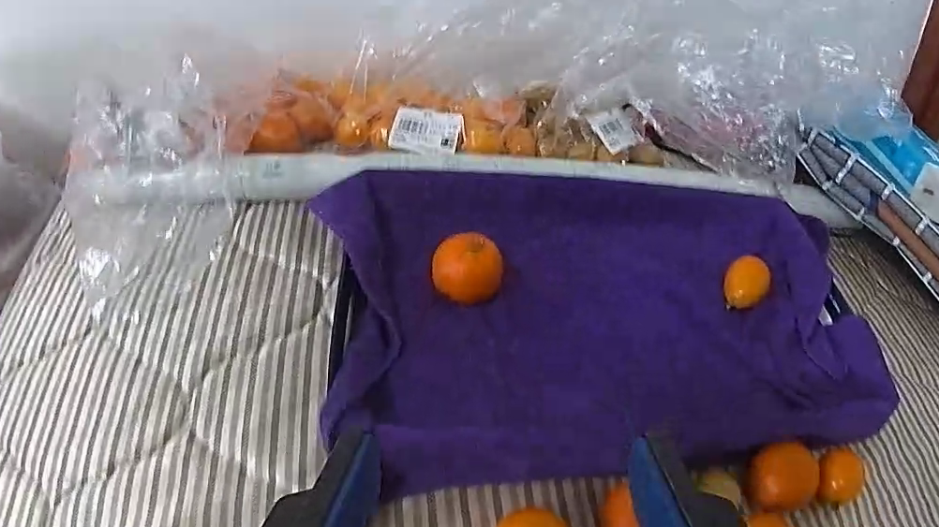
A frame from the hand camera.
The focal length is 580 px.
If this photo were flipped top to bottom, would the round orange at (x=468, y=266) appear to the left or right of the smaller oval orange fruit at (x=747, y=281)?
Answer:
Left
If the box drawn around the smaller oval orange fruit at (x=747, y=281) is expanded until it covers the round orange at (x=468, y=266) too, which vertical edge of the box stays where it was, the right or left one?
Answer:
Right
